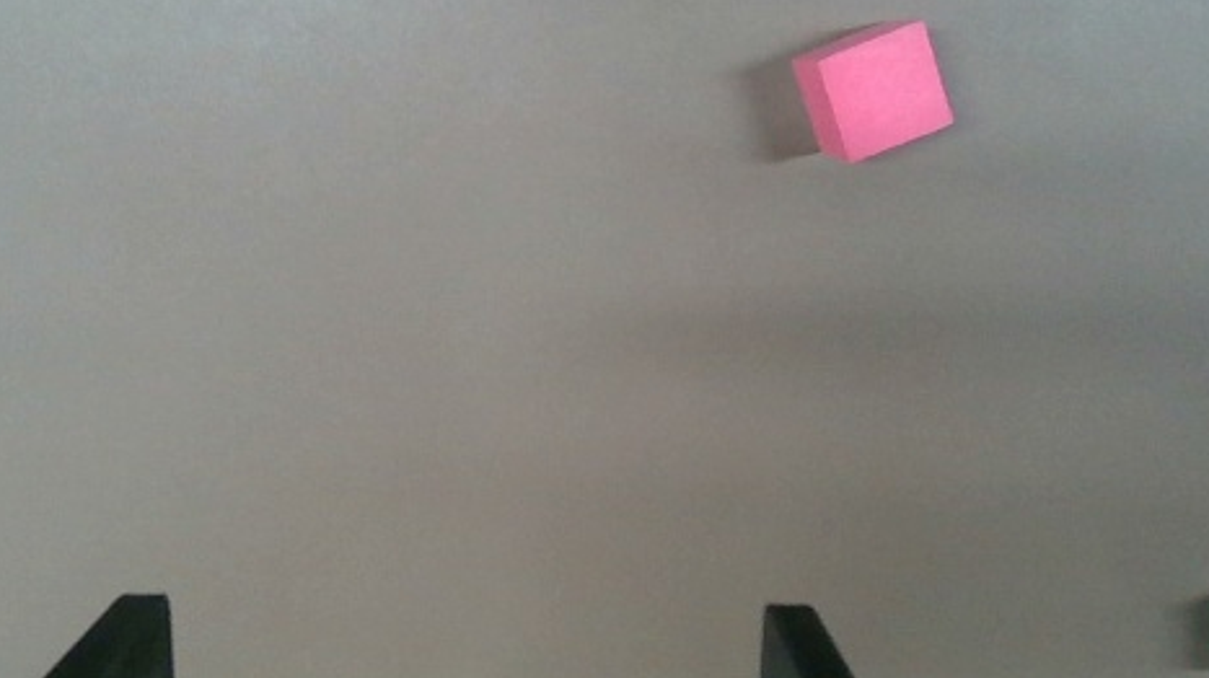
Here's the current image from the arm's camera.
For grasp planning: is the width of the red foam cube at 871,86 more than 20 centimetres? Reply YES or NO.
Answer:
NO.
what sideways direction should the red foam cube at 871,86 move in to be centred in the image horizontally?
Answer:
left
